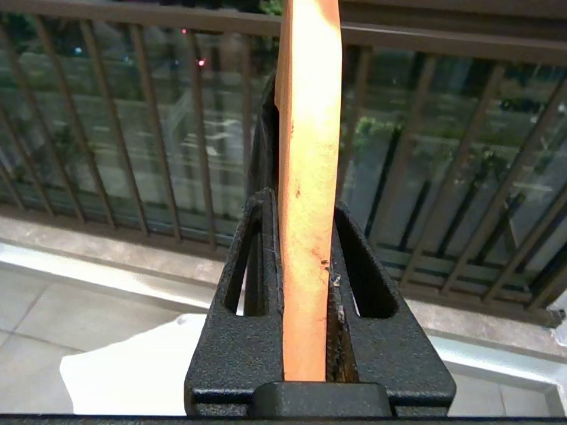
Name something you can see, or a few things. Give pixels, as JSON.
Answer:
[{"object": "wooden hanger", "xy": [307, 177]}]

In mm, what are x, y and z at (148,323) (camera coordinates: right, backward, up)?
(-525, -1472, -431)

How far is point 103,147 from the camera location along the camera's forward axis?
3.716ft

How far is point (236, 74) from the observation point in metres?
0.88

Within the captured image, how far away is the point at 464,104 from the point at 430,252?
502 millimetres

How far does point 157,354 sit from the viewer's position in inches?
41.20

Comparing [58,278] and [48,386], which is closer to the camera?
[48,386]

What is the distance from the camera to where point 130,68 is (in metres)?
0.92

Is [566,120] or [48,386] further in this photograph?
[48,386]

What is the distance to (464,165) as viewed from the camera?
0.93 metres

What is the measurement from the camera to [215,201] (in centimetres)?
120.7

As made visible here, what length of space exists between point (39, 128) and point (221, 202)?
0.59 metres

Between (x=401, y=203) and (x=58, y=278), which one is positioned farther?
(x=58, y=278)

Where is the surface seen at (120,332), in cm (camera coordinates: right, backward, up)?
(-62.6, -144.3, -45.8)

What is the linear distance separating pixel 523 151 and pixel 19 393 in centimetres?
167.8

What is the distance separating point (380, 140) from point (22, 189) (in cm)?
127.3

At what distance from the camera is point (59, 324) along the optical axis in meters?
1.45

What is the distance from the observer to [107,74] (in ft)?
3.10
